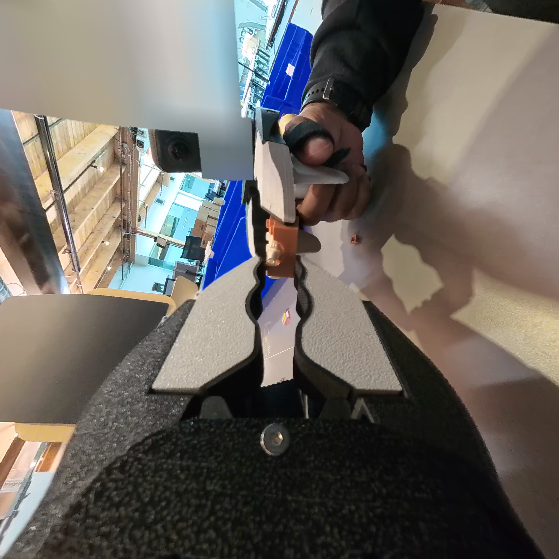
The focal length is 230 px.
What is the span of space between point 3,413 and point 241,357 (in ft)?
2.35

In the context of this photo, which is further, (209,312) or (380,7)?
(380,7)

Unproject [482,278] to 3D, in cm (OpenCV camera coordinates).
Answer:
(11.5, -0.1, 13.3)

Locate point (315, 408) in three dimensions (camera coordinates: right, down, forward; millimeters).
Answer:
(28, 99, 180)

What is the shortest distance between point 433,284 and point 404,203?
0.259ft

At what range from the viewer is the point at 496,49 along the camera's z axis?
0.16m

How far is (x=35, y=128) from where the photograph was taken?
330.3cm

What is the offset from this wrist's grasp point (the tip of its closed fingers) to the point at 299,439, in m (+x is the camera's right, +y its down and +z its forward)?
(0.005, 0.044, -0.094)

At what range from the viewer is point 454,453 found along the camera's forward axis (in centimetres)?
5.1

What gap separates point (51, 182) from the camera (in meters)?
3.51

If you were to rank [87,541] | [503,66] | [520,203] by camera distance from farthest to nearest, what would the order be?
[503,66]
[520,203]
[87,541]

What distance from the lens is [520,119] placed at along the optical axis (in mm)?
137

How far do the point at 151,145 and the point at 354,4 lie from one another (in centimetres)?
23.6

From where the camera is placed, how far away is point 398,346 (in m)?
0.07

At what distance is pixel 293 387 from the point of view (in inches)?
7.33

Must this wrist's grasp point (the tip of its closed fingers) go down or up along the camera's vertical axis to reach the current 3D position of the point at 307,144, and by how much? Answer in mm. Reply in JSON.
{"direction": "up", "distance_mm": 78}

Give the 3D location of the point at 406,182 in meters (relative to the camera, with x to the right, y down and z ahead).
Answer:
(0.110, -0.084, 0.203)

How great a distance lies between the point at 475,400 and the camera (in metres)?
0.12

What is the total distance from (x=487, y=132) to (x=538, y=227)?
0.257 ft

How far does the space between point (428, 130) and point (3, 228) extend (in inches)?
148.54

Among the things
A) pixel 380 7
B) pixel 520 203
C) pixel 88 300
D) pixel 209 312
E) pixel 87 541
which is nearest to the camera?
pixel 87 541

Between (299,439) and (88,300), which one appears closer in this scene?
(299,439)

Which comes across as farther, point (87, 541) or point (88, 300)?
point (88, 300)

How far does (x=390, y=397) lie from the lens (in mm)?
61

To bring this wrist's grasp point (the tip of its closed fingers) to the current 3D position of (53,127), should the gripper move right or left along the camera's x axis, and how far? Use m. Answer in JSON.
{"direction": "left", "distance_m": 3.562}

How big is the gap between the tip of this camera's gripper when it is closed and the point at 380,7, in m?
0.28

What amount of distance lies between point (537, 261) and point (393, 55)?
0.26m
